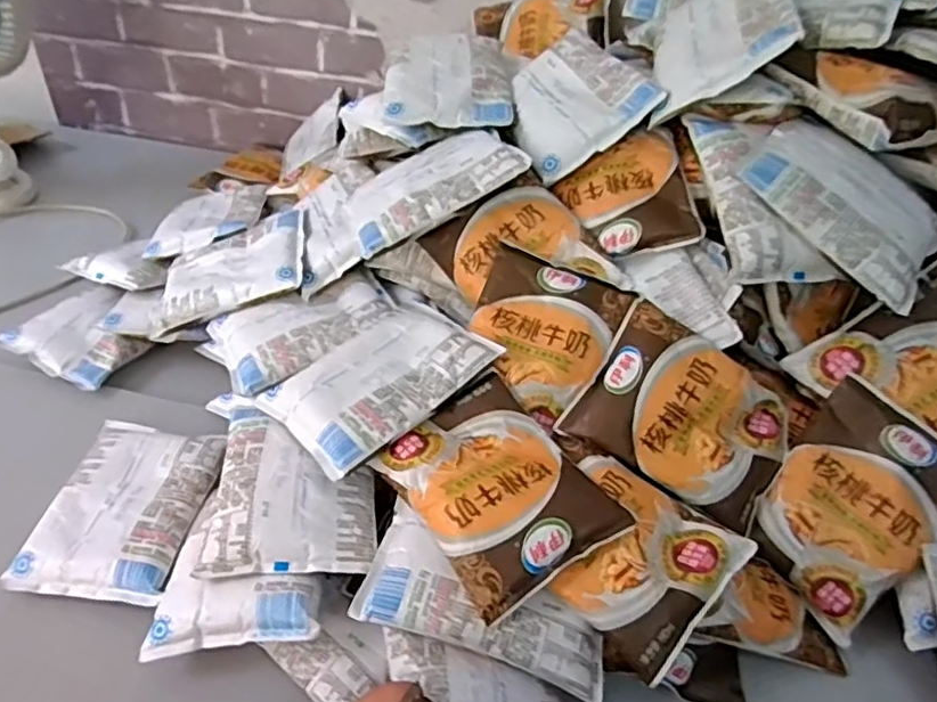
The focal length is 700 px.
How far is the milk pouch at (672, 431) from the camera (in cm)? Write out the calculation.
Opposite edges: (602, 365), (778, 467)
Real size ≈ 12.2 cm
Size in the image = √((778 - 602)² + (467 - 365)²) = 203 px
Distance = focal length × real size / size in the image = 700 × 12.2 / 203 = 42.1 cm
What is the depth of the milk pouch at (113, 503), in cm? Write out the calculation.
Opposite edges: (2, 585), (223, 436)
Real size ≈ 16.9 cm
Size in the image = √((223 - 2)² + (585 - 436)²) = 267 px
Distance = focal length × real size / size in the image = 700 × 16.9 / 267 = 44.3 cm
